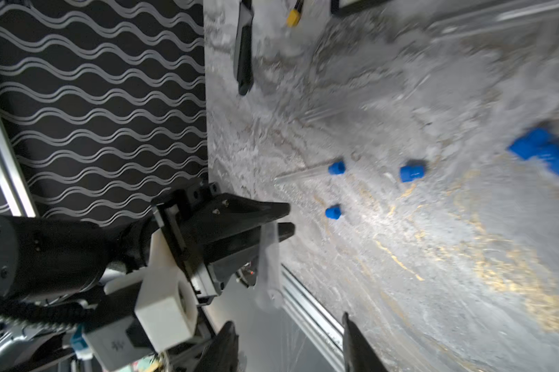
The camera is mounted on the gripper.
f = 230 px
How far are the gripper fingertips from the blue stopper located at (336, 169)? Answer in centimeters. Answer: Approx. 23.7 cm.
